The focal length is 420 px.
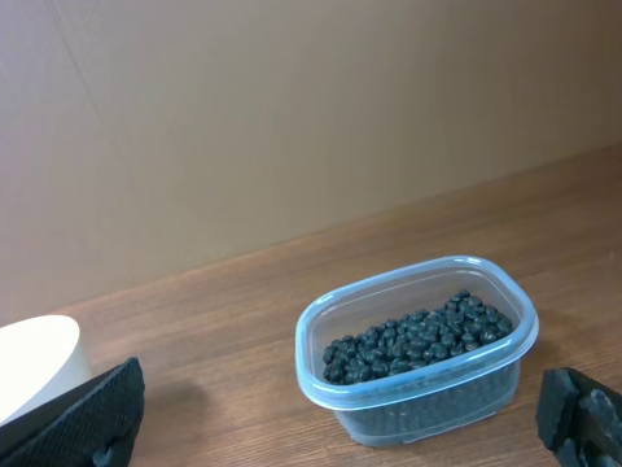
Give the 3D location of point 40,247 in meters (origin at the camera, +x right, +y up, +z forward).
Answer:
(-0.384, -0.020, 0.634)

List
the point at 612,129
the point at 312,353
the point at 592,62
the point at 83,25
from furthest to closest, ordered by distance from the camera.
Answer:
the point at 612,129 → the point at 592,62 → the point at 83,25 → the point at 312,353

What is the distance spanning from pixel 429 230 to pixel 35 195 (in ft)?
1.75

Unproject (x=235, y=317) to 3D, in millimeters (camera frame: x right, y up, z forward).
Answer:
(-86, -97, 496)

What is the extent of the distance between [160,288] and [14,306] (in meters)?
0.23

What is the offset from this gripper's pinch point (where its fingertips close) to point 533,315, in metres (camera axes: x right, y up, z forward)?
(0.130, -0.017, 0.154)

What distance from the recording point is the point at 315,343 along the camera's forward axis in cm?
32.0

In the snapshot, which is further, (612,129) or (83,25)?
(612,129)

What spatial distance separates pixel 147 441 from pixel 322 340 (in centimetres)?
17.5

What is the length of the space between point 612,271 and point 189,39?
1.747ft

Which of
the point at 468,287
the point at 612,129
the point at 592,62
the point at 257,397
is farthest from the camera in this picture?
the point at 612,129

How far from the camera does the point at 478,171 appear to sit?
2.010ft

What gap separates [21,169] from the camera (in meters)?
0.59

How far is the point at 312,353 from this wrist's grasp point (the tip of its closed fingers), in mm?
217

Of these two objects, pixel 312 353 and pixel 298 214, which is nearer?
pixel 312 353

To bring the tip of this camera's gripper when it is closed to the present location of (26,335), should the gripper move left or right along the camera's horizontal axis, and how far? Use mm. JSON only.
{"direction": "left", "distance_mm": 261}

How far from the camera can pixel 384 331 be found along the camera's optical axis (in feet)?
1.09

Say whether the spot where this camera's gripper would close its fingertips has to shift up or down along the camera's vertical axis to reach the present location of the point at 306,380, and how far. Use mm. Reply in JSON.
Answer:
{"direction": "down", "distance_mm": 57}

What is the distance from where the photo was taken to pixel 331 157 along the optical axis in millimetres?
596

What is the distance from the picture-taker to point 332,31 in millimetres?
529

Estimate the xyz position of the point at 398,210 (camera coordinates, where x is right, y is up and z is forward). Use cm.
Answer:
(13.2, 3.4, 62.1)

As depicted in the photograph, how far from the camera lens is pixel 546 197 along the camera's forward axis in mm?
522

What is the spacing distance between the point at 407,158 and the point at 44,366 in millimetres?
487

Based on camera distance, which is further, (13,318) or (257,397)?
(13,318)

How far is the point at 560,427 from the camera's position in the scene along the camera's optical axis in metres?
0.08

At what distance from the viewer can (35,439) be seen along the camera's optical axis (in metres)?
0.07

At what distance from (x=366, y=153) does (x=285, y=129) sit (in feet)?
0.39
